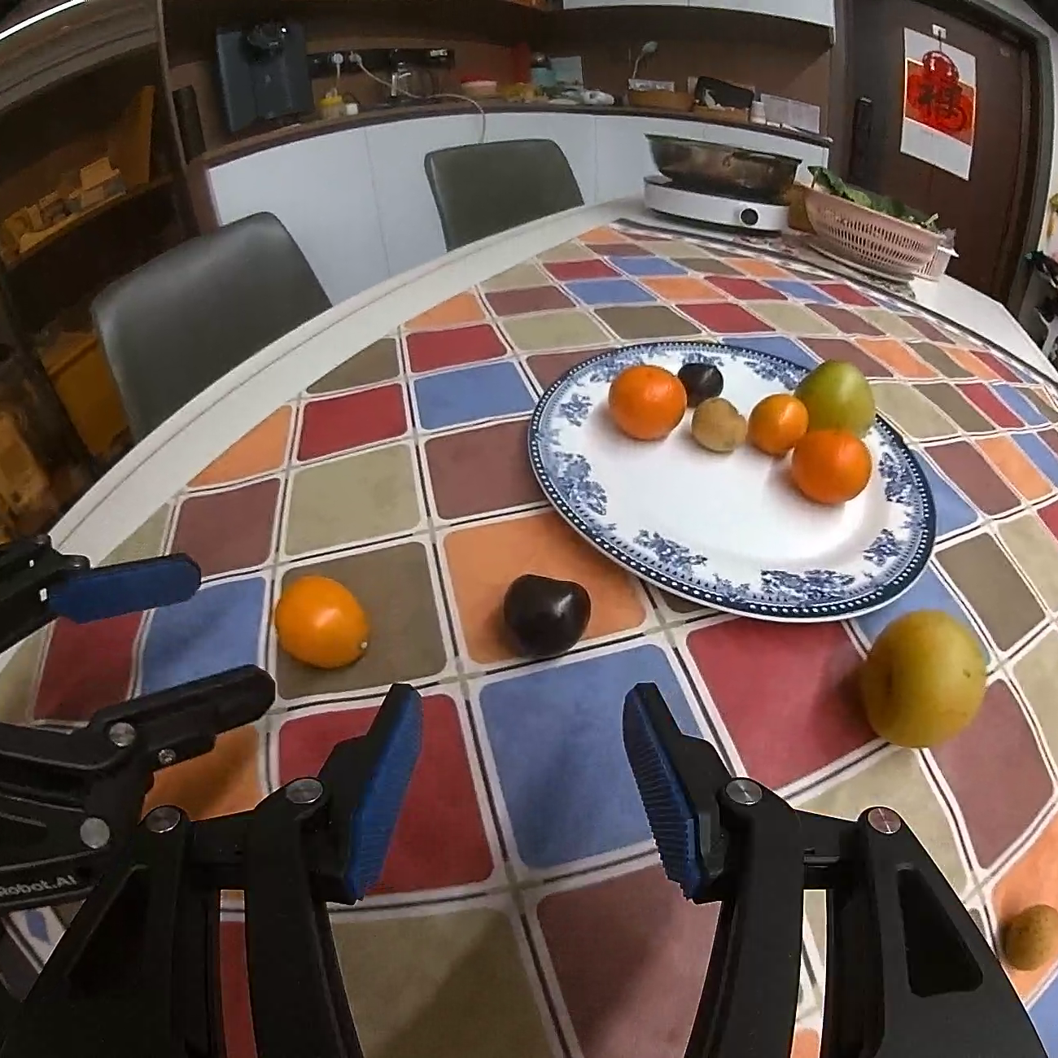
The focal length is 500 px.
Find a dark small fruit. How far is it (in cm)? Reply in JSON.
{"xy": [544, 611], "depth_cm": 16.4}
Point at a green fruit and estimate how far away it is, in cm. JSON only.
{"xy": [833, 391], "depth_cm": 21.6}
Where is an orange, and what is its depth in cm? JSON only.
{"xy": [322, 630], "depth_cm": 16.3}
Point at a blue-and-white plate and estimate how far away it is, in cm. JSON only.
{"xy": [720, 531], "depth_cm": 20.6}
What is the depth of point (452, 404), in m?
0.29
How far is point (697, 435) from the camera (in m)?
0.24
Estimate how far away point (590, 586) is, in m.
0.20
